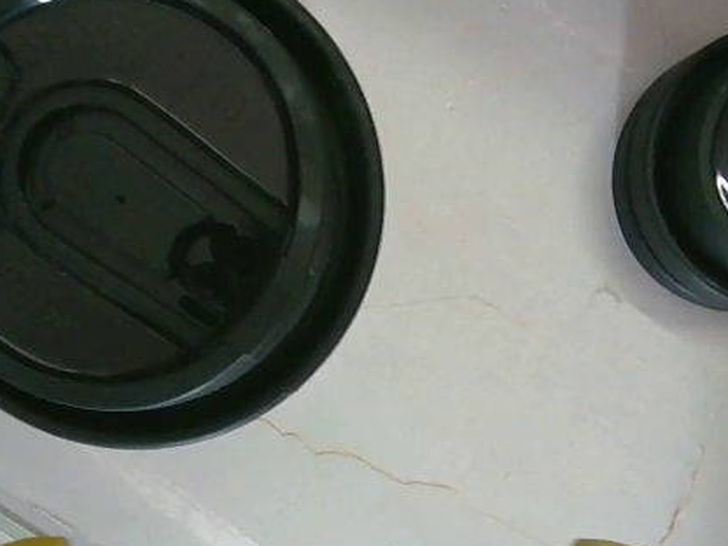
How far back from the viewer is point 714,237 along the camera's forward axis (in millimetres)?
212

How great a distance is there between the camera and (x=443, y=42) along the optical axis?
23.5 centimetres

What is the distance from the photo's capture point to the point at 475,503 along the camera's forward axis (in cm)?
23.3

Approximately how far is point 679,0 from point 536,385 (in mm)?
135

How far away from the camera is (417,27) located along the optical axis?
0.767ft

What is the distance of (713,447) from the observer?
240 millimetres

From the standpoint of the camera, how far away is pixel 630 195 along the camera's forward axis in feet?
0.743

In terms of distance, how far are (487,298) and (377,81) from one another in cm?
8.1

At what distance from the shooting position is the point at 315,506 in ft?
0.752

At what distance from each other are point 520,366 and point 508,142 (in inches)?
2.95

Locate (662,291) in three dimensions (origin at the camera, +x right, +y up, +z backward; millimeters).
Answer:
(100, -7, -239)

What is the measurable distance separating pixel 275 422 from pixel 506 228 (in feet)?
0.332

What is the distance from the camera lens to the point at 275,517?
22.8 centimetres

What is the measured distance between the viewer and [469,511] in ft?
0.765

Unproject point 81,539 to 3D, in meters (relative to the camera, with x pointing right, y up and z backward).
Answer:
(-0.097, -0.092, -0.223)

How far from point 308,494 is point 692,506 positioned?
132 millimetres

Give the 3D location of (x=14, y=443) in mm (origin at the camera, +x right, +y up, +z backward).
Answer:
(-119, -58, -222)

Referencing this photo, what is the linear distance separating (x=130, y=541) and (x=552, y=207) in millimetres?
183
